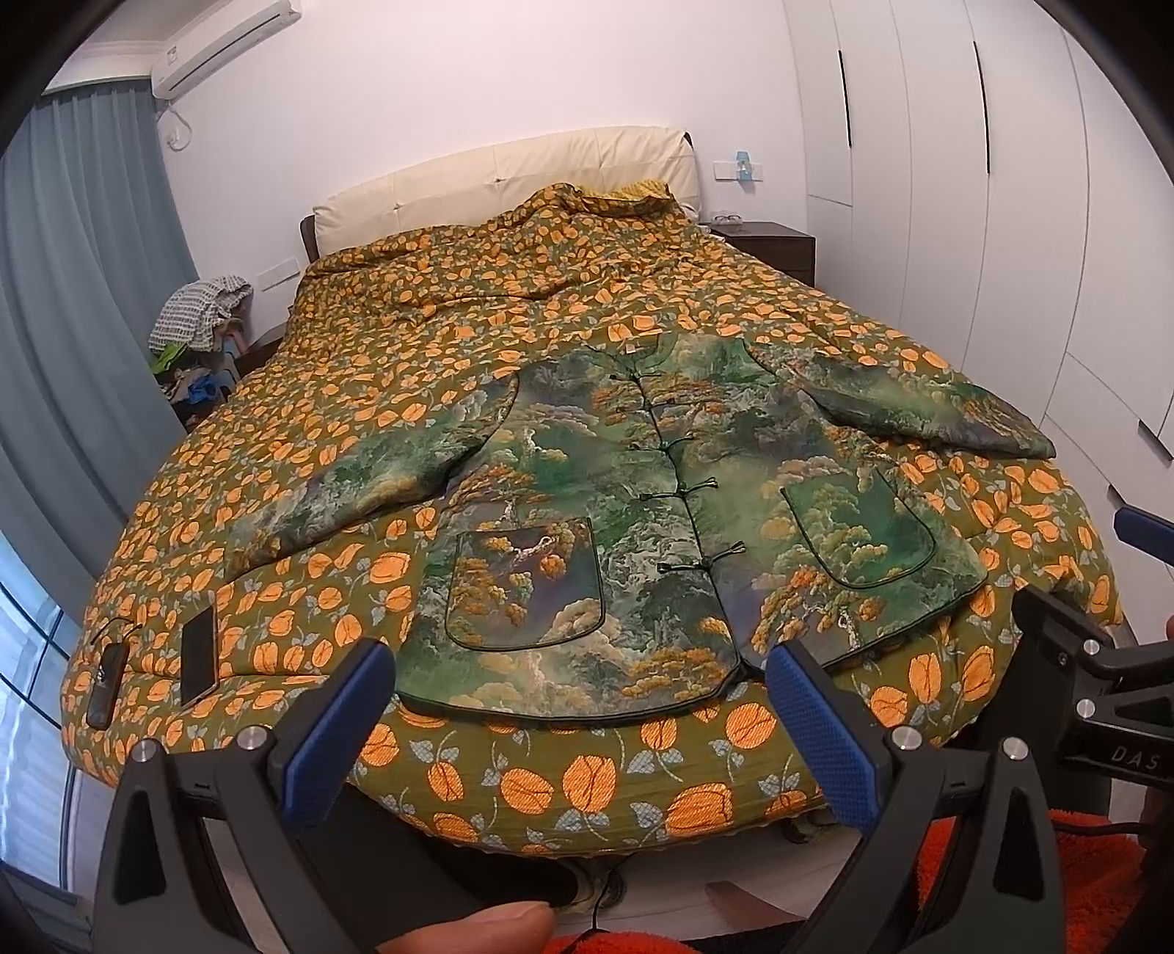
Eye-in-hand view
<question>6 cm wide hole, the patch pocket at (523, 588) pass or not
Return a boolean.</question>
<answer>false</answer>
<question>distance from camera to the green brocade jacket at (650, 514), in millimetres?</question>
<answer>457 mm</answer>
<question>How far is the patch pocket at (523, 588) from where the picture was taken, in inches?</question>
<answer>16.3 in</answer>
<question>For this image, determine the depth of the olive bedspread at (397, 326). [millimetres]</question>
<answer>1215 mm</answer>
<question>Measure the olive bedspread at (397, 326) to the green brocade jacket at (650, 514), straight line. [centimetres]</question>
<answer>112.9 cm</answer>
